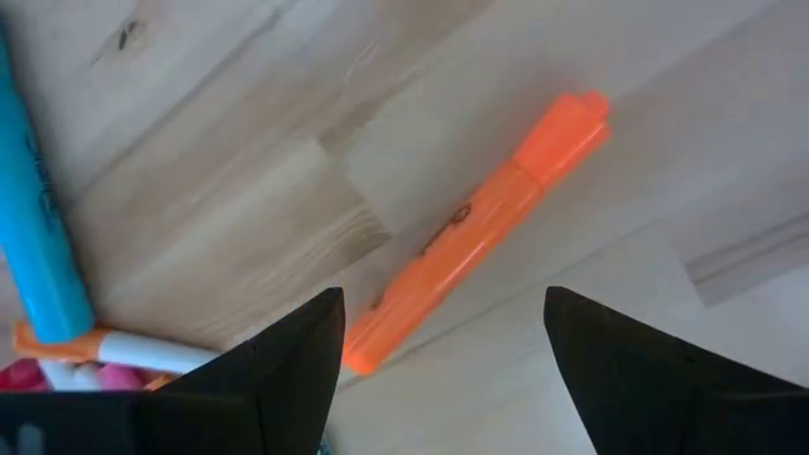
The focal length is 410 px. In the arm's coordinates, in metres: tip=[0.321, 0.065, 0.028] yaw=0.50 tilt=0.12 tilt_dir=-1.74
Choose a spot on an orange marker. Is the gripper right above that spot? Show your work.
Orange marker: at (571, 132)
Going straight down, the gripper lands at: (444, 249)
Gap right in the picture ≈ 0.033 m
Gap up in the picture ≈ 0.040 m
Picture right, in the arm's axes = (cos(yaw), sin(yaw)) = (cos(0.50), sin(0.50)) = (0.878, 0.479)
Picture up, in the arm's axes = (-sin(yaw), cos(yaw)) = (-0.479, 0.878)
Move = gap right * picture right + gap up * picture up = 0.033 * (0.878, 0.479) + 0.040 * (-0.479, 0.878) = (0.010, 0.051) m
Goal = tip + move = (0.321, 0.065) + (0.010, 0.051) = (0.331, 0.116) m
Length of the move = sqrt(0.010^2 + 0.051^2) = 0.052 m
Lined up (within 0.02 m)? 0.052 >= 0.02, so no
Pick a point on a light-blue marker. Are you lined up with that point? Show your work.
Light-blue marker: at (34, 242)
Going straight down, the gripper lands at: (444, 249)
Gap right in the picture ≈ -0.144 m
Gap up in the picture ≈ -0.002 m
Picture right, in the arm's axes = (cos(yaw), sin(yaw)) = (cos(0.50), sin(0.50)) = (0.878, 0.479)
Picture up, in the arm's axes = (-sin(yaw), cos(yaw)) = (-0.479, 0.878)
Move = gap right * picture right + gap up * picture up = -0.144 * (0.878, 0.479) + (-0.002) * (-0.479, 0.878) = (-0.125, -0.071) m
Goal = tip + move = (0.321, 0.065) + (-0.125, -0.071) = (0.196, -0.006) m
Length of the move = sqrt((-0.125)^2 + (-0.071)^2) = 0.144 m
Lined up (within 0.02 m)? 0.144 >= 0.02, so no
